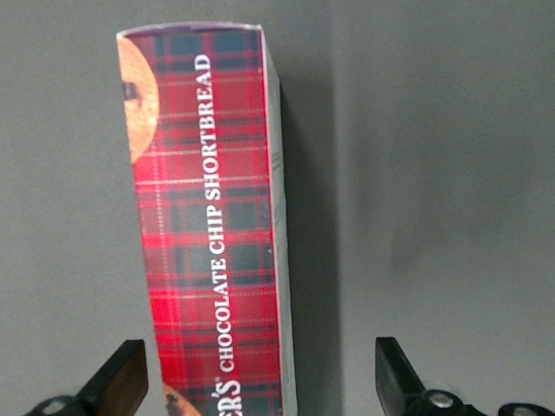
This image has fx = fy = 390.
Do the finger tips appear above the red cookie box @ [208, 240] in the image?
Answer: No
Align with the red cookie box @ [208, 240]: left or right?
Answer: Left
